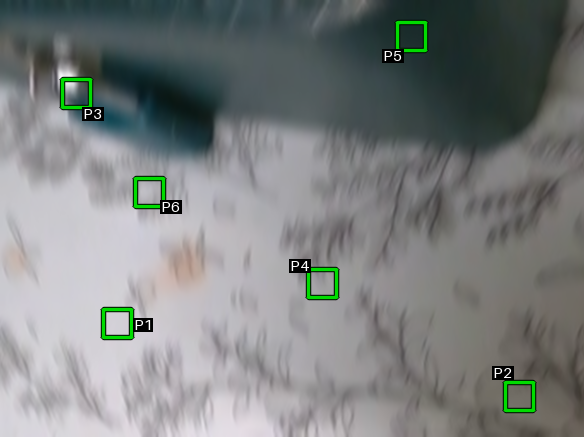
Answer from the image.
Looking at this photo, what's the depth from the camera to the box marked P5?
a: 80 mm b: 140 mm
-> a
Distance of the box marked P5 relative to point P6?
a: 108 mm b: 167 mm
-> a
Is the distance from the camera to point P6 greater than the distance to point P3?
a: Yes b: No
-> a
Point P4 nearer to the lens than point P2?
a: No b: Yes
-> a
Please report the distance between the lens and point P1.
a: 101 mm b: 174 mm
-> b
